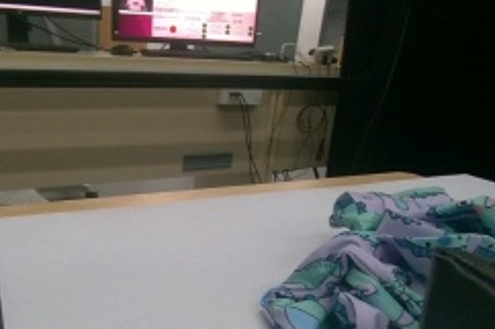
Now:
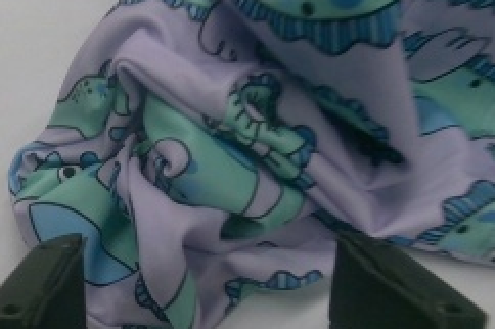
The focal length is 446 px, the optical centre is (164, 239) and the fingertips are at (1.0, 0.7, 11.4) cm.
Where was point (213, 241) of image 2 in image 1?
out of view
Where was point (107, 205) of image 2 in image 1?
[323, 313]
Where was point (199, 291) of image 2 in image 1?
out of view
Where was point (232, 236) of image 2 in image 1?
out of view
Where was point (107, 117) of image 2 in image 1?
[325, 278]
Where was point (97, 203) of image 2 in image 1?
[318, 311]
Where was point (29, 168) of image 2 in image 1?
[274, 298]
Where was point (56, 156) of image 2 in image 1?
[290, 294]
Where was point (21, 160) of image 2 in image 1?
[269, 294]
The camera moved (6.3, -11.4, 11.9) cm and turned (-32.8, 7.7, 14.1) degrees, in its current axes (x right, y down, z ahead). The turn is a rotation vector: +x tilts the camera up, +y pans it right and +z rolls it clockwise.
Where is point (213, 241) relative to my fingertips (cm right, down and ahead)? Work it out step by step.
Match in image 1: out of view, so can't triangulate
Estimated depth ≈ 11.5 cm
Right of the camera = (x − centre x) × depth ÷ focal length = (213 − 164) × 11.5 ÷ 446 = 1.3 cm
Down from the camera = (y − centre y) × depth ÷ focal length = (241 − 239) × 11.5 ÷ 446 = 0.1 cm
Offset = (right, down, depth) − fingertips = (1.3, 0.1, 11.5) − (1.0, 0.7, 11.4) = (0.3, -0.6, 0.1) cm
Is that point where the fingertips would close? yes
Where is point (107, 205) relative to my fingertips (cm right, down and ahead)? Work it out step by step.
Match in image 1: (323, 313)
Lens distortion: small
With the camera's turn undone = (323, 313) rotated by (32.8, -7.7, -14.1) degrees = (250, 13)
Parallax in y = 13 − 205 = -192 px
Pixels from centre = 13 − 239 = -226 px
Depth = (focal length × move down − pixels from centre × move ahead) ÷ parallax = (446 × (-11.4) − (-226) × 11.9) ÷ (-192) = (-5084.4 − (-2689.4)) ÷ (-192) = -2395 ÷ (-192) = 12.5 cm
Right of the camera = (x − centre x) × depth ÷ focal length = (107 − 164) × 12.5 ÷ 446 = -1.6 cm
Down from the camera = (y − centre y) × depth ÷ focal length = (205 − 239) × 12.5 ÷ 446 = -1.0 cm
Offset = (right, down, depth) − fingertips = (-1.6, -1.0, 12.5) − (1.0, 0.7, 11.4) = (-2.6, -1.7, 1.1) cm
Is that point where the fingertips would close? no
